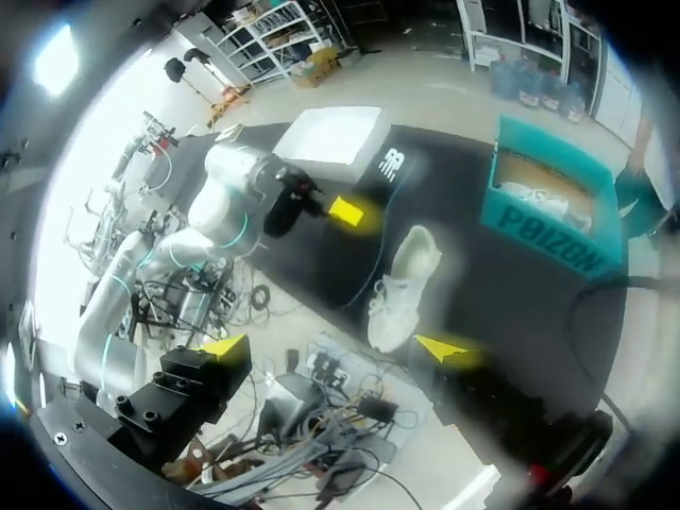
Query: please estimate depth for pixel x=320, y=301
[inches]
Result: 24.1 inches from the camera.
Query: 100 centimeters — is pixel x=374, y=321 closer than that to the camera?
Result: yes
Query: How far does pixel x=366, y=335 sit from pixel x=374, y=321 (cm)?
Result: The distance is about 7.2 centimeters.
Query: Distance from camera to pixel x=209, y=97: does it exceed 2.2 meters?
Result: yes
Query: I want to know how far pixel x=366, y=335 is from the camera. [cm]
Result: Somewhere near 53.0 centimeters.
